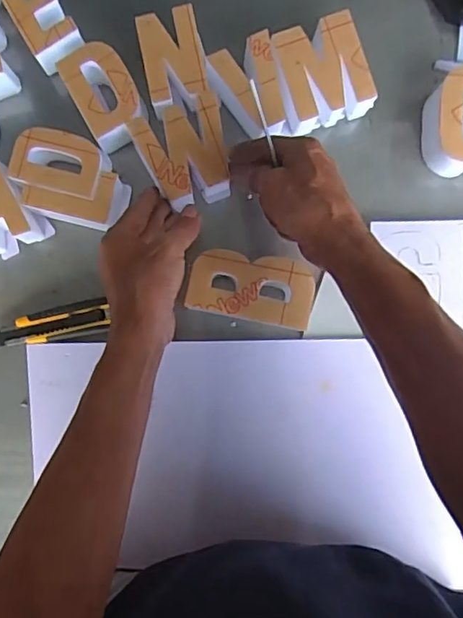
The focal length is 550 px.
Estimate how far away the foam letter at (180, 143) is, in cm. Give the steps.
Edge pixels: (173, 103), (208, 203)
Physical size ≈ 9.8 cm
Size in the image = √((208 − 173)² + (203 − 103)²) = 106 px
Depth = focal length × physical size / size in the image = 550 × 9.8 / 106 = 50.8 cm
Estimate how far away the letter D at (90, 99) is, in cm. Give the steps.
Edge pixels: (77, 49), (130, 142)
Physical size ≈ 10.2 cm
Size in the image = √((130 − 77)² + (142 − 49)²) = 107 px
Depth = focal length × physical size / size in the image = 550 × 10.2 / 107 = 52.4 cm
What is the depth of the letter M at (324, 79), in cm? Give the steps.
Edge pixels: (296, 26), (328, 127)
Physical size ≈ 9.8 cm
Size in the image = √((328 − 296)² + (127 − 26)²) = 106 px
Depth = focal length × physical size / size in the image = 550 × 9.8 / 106 = 50.8 cm
